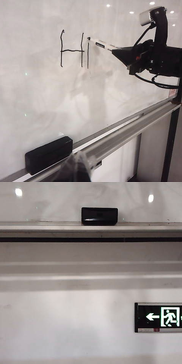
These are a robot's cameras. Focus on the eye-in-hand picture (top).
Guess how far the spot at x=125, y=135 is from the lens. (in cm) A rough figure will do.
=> 65 cm
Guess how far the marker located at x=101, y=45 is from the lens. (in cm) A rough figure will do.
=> 44 cm
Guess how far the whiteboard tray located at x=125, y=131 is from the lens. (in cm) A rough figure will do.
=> 68 cm
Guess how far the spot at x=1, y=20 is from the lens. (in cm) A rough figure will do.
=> 30 cm
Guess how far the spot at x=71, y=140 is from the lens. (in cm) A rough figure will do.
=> 48 cm
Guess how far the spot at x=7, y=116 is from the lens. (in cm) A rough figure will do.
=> 35 cm
